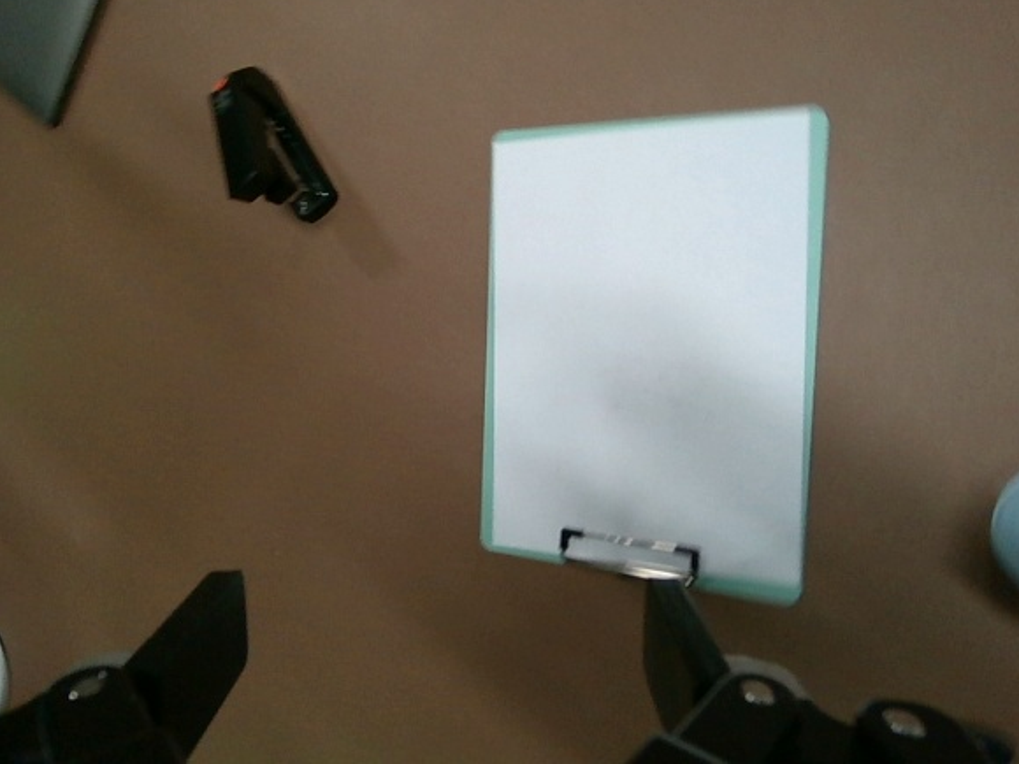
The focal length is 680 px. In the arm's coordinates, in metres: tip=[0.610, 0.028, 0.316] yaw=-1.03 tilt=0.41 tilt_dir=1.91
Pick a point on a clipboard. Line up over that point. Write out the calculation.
Clipboard: pixel (654, 271)
Where the gripper would land: (663, 415)
Error right in the picture ~ -0.005 m
Error up in the picture ~ 0.096 m
Picture right, in the arm's axes = (cos(yaw), sin(yaw)) = (cos(-1.03), sin(-1.03)) = (0.515, -0.857)
Picture up, in the arm's axes = (-sin(yaw), cos(yaw)) = (0.857, 0.515)
Move = error right * picture right + error up * picture up = -0.005 * (0.515, -0.857) + 0.096 * (0.857, 0.515) = (0.080, 0.054) m
Goal = tip + move = (0.610, 0.028) + (0.080, 0.054) = (0.690, 0.082) m
Distance to move = sqrt(0.080**2 + 0.054**2) = 0.097 m
Lined up already (within 0.02 m)? 0.097 >= 0.02, so no
